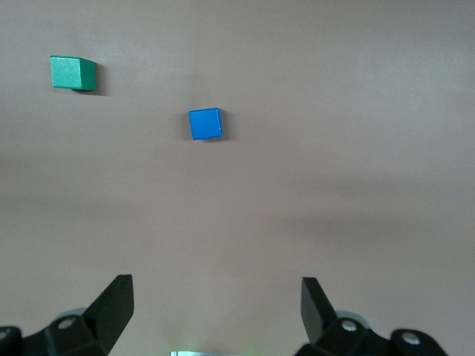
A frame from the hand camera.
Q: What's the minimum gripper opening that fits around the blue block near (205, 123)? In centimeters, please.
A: 5.4
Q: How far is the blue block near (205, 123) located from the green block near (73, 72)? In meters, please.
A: 0.229
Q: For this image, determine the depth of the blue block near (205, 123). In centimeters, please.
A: 48.8
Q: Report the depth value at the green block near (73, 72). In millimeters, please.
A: 464
